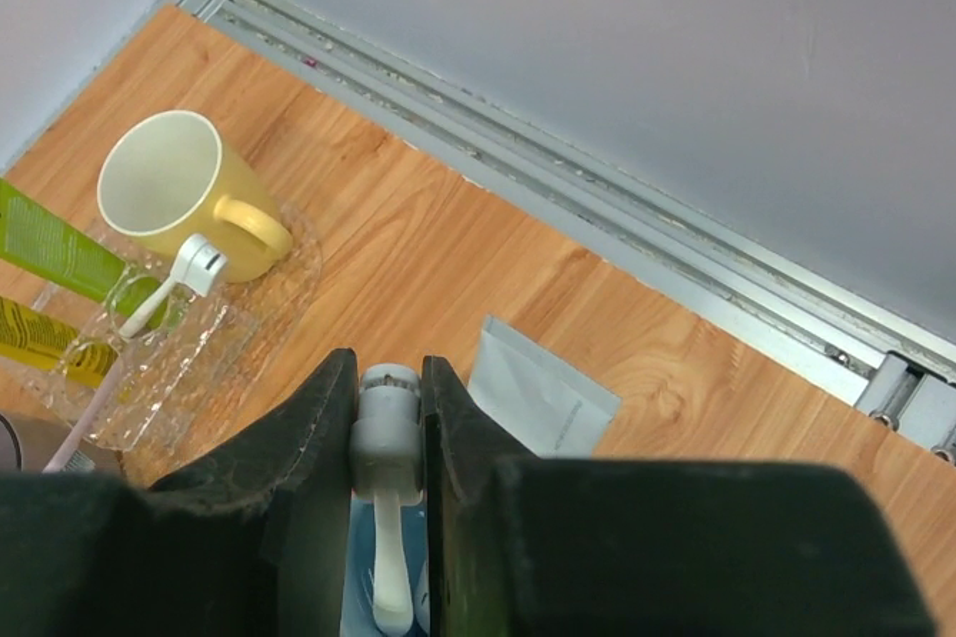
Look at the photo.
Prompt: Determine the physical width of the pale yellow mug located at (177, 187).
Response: 73 mm

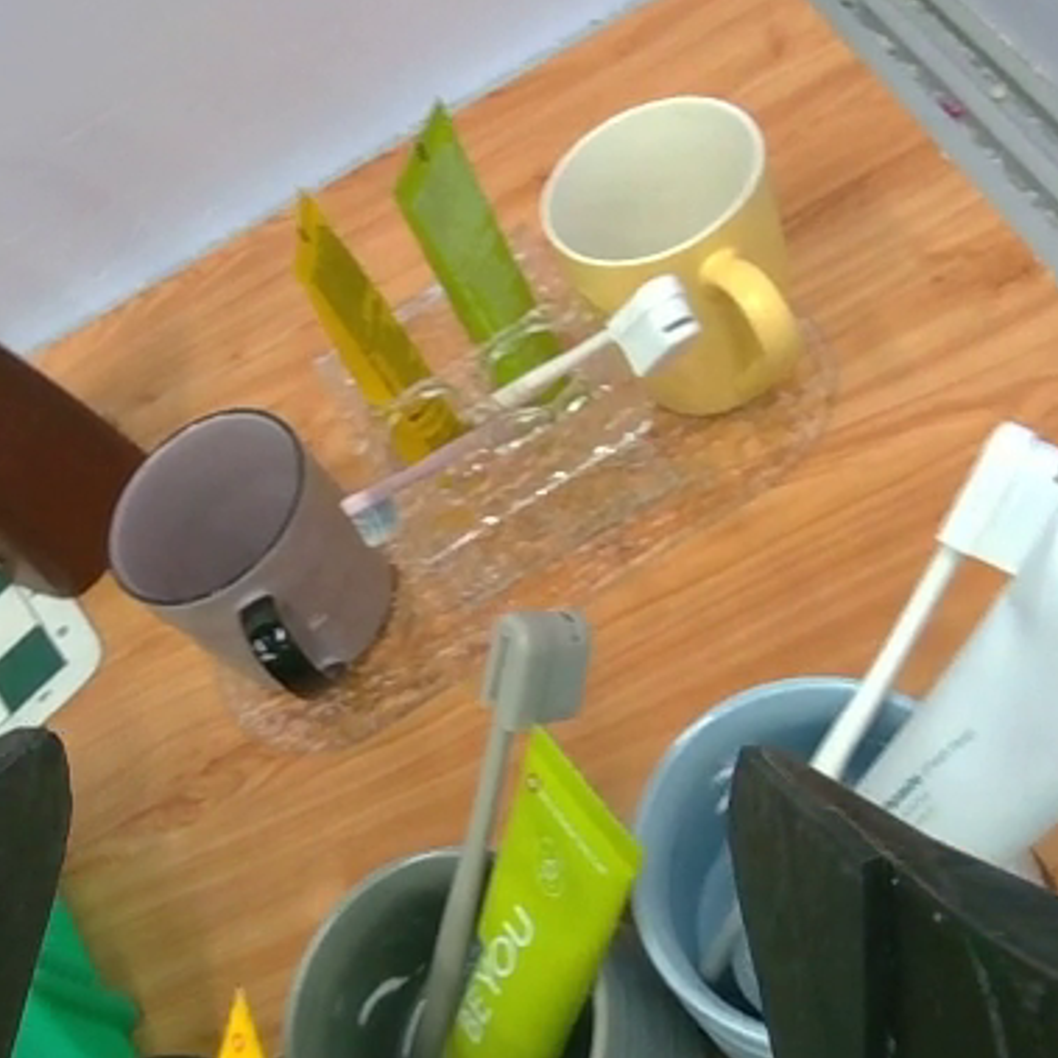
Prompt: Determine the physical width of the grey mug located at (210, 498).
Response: 79 mm

